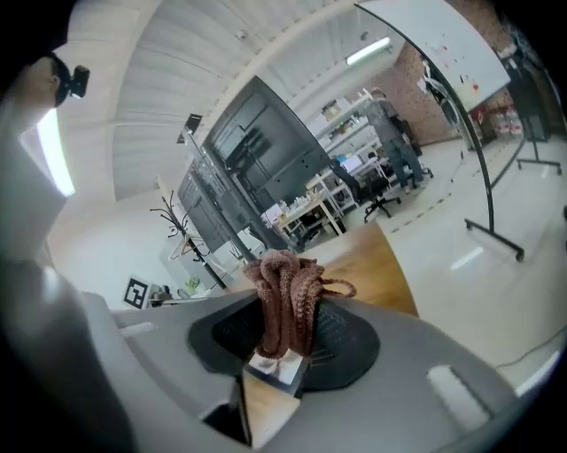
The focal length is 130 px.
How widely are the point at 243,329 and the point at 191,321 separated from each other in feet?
0.111

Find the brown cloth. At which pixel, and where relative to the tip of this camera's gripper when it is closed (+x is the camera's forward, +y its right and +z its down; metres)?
(284, 297), offset (-0.017, 0.006, 0.000)

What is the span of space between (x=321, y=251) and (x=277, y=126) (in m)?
0.620

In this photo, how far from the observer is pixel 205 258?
1.129 m

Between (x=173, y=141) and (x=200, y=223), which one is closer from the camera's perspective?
(x=200, y=223)

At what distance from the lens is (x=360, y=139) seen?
2.610m

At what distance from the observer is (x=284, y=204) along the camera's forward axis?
3.106 meters

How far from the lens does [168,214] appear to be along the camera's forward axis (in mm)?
1025

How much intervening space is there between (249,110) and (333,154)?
2.933 m

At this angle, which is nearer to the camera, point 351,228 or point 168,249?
point 168,249

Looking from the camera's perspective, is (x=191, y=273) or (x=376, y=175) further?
(x=376, y=175)

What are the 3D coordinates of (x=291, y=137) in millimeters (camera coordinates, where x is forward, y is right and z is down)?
(573, 22, -419)

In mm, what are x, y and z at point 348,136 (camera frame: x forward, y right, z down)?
(2496, 1378, -1963)

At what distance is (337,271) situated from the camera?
331mm

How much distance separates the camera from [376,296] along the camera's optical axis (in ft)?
0.625

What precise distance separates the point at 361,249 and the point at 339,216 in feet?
8.845

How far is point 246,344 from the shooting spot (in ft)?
0.225

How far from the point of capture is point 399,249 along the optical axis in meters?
1.072
